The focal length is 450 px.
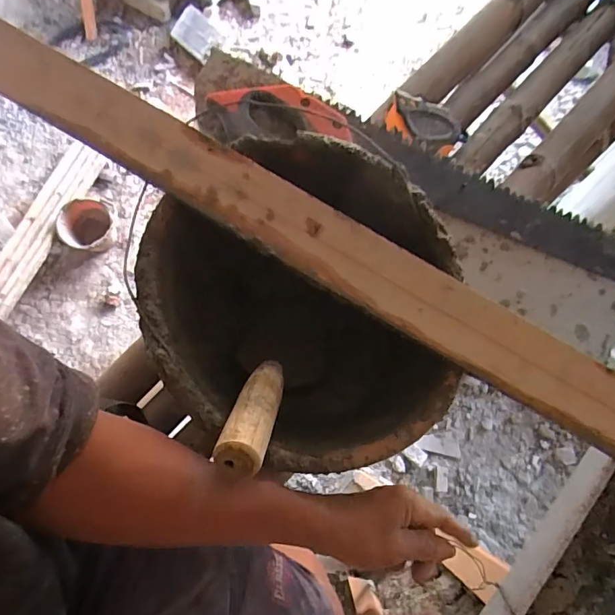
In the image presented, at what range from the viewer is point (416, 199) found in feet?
1.256

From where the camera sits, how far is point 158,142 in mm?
396

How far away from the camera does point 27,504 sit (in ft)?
0.873

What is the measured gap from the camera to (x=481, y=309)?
35.3 centimetres

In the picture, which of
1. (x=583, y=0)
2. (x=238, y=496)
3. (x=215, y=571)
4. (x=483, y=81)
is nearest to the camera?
(x=238, y=496)

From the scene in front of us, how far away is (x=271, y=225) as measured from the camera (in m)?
0.372

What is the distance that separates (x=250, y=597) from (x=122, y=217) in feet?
7.748

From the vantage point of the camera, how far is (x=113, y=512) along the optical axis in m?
0.288

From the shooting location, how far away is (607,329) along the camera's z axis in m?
0.516

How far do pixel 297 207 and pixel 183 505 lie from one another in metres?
0.244

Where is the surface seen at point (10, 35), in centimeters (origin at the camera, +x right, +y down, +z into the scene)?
(-25.6, -23.2, 41.7)

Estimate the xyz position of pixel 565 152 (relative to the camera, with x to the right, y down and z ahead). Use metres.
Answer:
(0.362, -0.214, 0.645)

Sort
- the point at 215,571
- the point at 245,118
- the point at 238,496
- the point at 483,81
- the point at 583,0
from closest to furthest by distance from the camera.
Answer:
the point at 238,496 → the point at 215,571 → the point at 245,118 → the point at 483,81 → the point at 583,0

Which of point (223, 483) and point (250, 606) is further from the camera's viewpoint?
point (250, 606)

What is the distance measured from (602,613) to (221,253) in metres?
0.453

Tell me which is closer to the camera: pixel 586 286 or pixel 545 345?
pixel 545 345

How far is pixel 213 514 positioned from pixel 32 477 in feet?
0.381

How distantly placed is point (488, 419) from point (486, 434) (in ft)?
0.258

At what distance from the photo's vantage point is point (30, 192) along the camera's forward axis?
2.501 metres

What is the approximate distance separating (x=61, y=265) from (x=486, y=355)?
8.199ft

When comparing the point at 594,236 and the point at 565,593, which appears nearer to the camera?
the point at 565,593

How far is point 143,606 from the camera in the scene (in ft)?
1.227

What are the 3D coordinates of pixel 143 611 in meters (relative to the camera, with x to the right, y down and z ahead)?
(-0.145, 0.269, 0.373)
